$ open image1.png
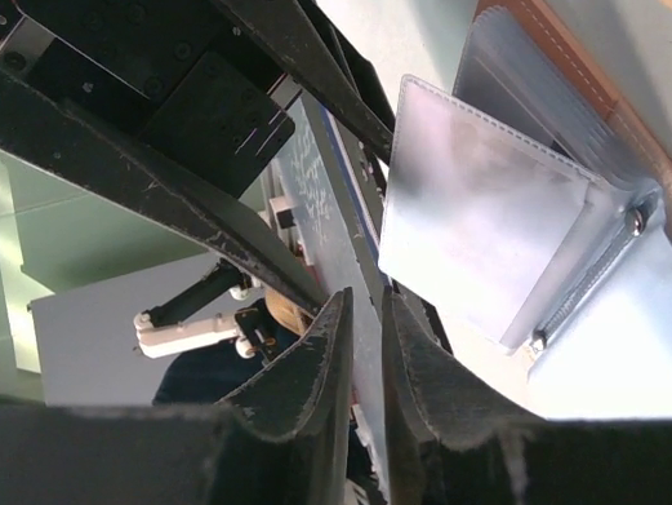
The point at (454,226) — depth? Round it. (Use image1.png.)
16 centimeters

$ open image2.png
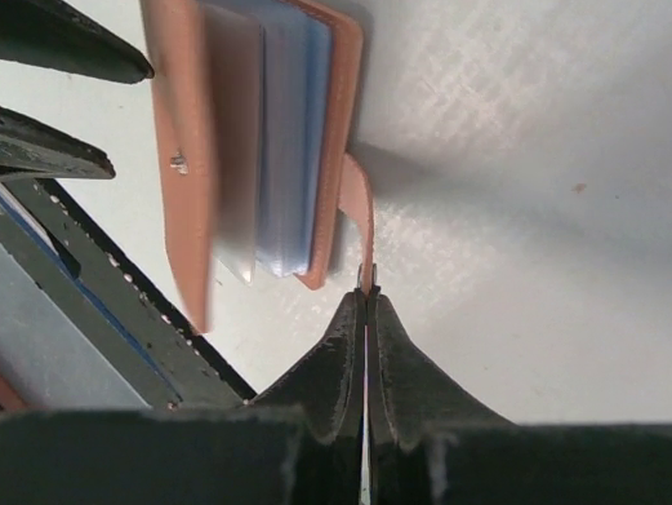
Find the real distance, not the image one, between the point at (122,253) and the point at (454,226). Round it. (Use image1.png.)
216 centimeters

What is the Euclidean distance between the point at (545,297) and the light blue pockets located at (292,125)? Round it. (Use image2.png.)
9 centimeters

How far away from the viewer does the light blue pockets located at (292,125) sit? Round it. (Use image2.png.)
17 centimeters

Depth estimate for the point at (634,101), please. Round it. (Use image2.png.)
12 centimeters

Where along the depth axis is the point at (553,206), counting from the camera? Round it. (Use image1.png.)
13 centimeters

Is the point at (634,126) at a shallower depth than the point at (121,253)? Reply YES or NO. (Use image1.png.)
YES

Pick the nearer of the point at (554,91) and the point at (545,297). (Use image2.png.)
the point at (554,91)

